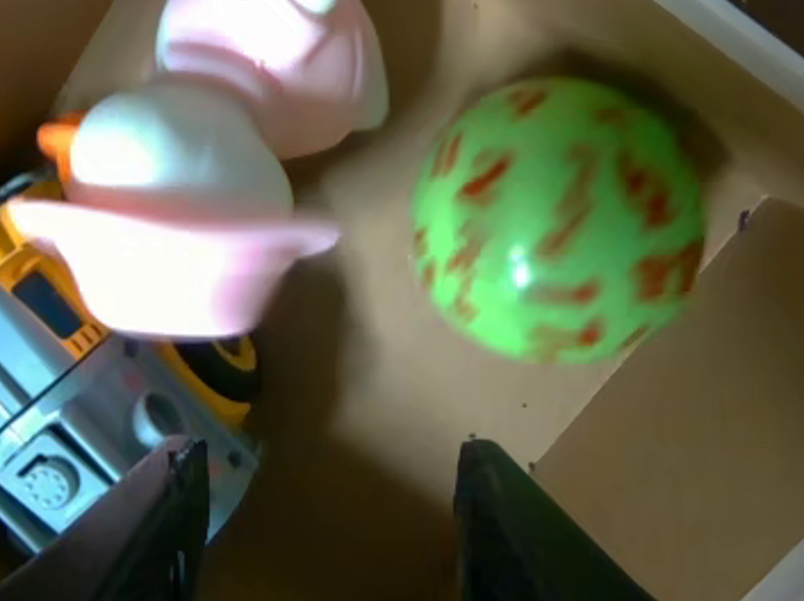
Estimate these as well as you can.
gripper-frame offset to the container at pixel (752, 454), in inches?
3.3 in right, 1.3 in down, 1.7 in forward
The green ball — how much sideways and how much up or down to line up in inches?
1.9 in right, 0.4 in up
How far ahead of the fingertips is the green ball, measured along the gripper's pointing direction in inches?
2.9 in
